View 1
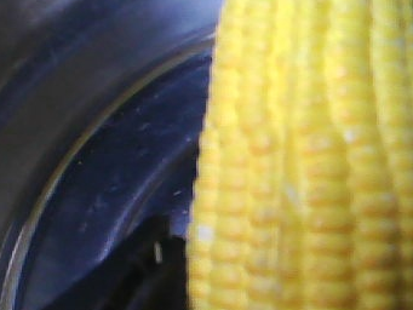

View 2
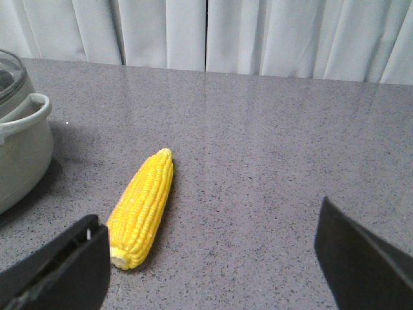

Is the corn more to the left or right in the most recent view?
Left
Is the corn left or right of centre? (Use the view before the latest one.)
Right
